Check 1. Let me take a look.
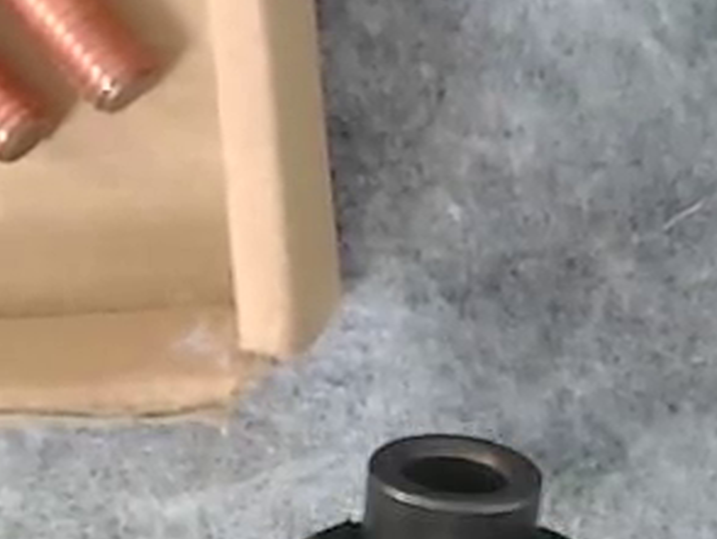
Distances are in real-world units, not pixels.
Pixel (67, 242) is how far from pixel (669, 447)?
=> Straight line: 8.5 cm.
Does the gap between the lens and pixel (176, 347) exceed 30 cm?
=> no
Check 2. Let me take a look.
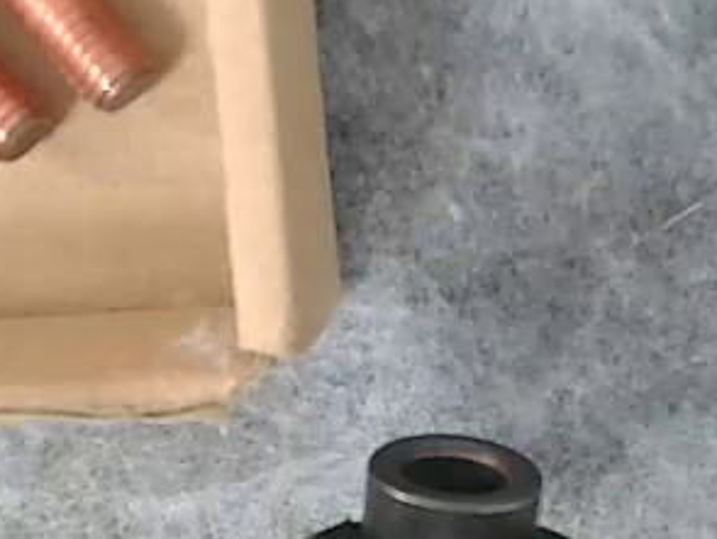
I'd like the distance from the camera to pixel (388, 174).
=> I'd say 14.8 cm.
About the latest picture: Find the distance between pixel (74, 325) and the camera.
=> It's about 14.8 cm away.
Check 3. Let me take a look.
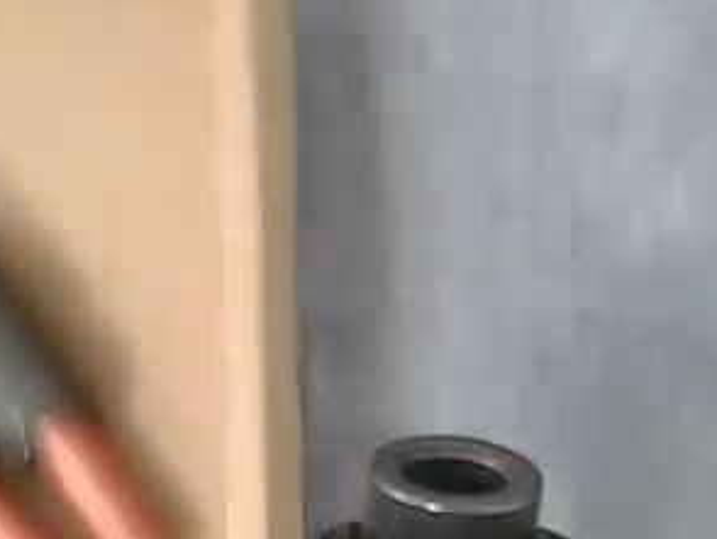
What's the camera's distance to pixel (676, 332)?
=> Depth: 18.3 cm.
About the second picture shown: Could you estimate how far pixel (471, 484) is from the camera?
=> 12.5 cm, roughly.
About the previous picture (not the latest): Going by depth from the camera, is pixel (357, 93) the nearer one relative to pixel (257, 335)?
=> no
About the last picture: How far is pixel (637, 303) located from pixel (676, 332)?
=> approx 0.8 cm
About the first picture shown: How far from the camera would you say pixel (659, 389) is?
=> Maybe 14.3 cm.
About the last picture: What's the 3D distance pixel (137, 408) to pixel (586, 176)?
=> ~8.8 cm
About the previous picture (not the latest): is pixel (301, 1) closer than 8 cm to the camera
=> no
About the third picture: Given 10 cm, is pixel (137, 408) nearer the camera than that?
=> no
